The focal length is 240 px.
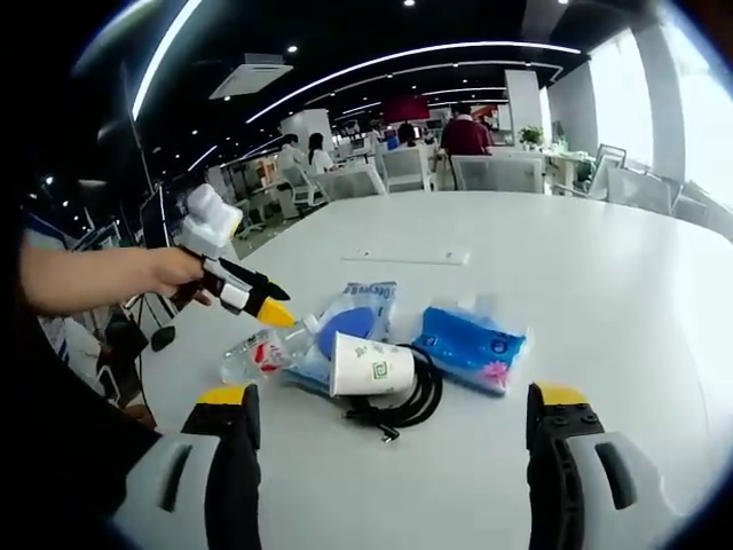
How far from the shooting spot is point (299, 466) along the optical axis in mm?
212

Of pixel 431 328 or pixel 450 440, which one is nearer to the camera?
pixel 450 440

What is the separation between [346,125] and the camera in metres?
4.552

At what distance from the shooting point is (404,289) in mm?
476

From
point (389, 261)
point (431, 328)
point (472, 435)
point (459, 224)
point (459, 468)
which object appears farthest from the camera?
point (459, 224)

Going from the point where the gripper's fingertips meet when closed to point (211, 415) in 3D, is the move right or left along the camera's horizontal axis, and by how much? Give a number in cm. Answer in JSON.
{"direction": "left", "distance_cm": 7.9}

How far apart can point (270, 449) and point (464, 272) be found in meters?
0.470

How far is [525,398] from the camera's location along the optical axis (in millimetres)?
241

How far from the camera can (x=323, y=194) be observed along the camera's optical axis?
4.630ft

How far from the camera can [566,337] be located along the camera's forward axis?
0.292m

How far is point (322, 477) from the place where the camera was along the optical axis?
201mm

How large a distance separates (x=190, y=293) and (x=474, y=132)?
287.9 cm

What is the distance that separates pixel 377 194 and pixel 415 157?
5.060 feet

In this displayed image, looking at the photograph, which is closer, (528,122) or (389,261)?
(389,261)

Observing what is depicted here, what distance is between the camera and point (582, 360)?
9.91 inches

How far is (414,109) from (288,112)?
3264 millimetres

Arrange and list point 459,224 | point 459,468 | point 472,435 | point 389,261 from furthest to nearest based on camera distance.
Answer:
point 459,224
point 389,261
point 472,435
point 459,468

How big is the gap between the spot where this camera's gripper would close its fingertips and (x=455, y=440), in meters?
0.170

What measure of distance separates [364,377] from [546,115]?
5.577 metres

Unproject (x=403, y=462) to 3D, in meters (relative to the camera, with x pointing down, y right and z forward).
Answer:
(0.201, 0.019, 0.210)

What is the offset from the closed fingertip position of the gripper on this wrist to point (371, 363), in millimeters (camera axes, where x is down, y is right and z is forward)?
(34, -27, 117)

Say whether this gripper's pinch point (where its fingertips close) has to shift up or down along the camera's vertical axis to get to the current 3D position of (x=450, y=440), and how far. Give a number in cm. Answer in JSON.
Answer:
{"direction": "down", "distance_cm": 12.6}

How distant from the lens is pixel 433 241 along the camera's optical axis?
63.5cm

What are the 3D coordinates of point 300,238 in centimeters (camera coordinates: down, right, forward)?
(-15.2, -32.2, 85.9)

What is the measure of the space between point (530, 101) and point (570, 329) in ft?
17.634

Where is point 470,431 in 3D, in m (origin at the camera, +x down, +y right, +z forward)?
(0.174, 0.096, 0.226)

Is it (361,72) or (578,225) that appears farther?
(361,72)
